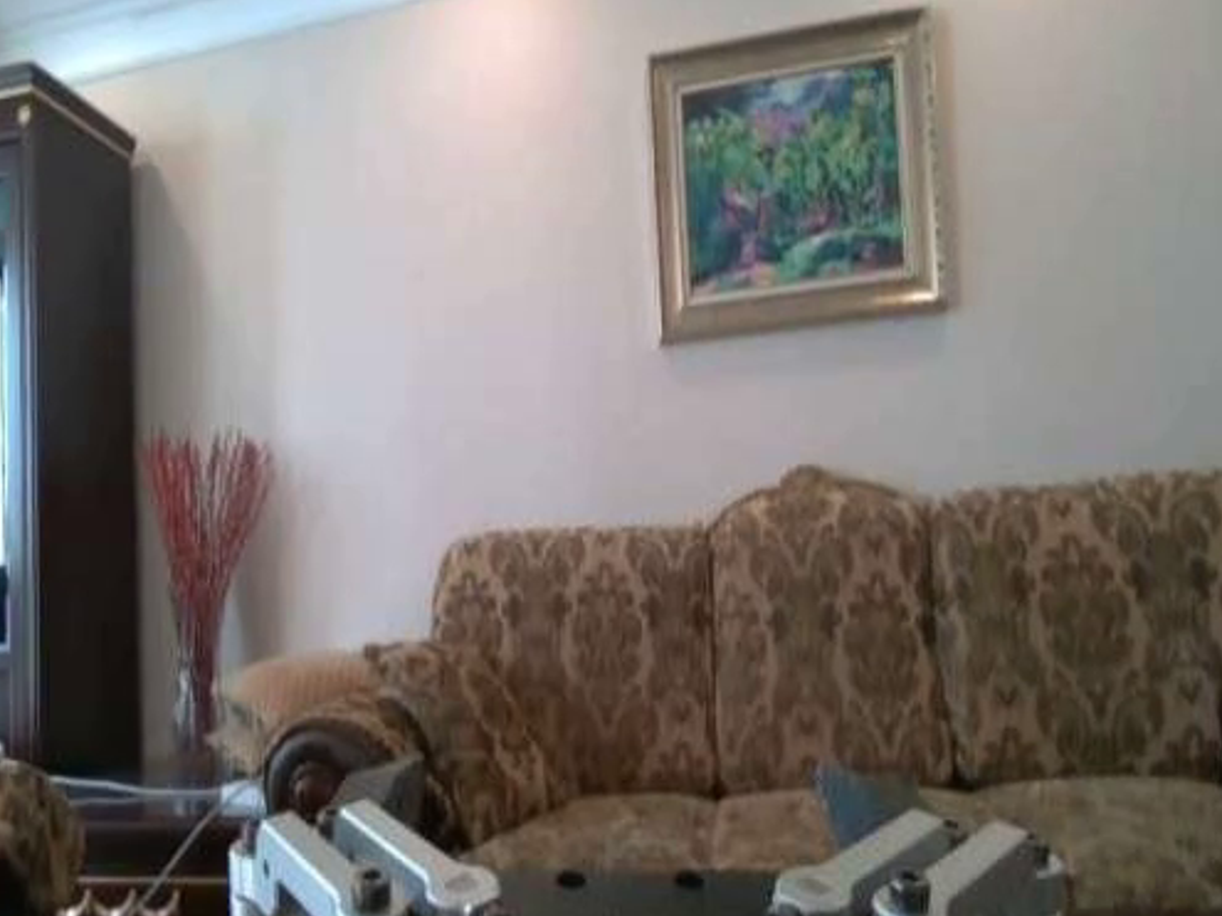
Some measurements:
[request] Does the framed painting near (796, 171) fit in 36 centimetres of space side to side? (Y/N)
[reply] N
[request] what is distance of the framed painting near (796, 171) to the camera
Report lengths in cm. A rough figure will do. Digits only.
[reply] 227
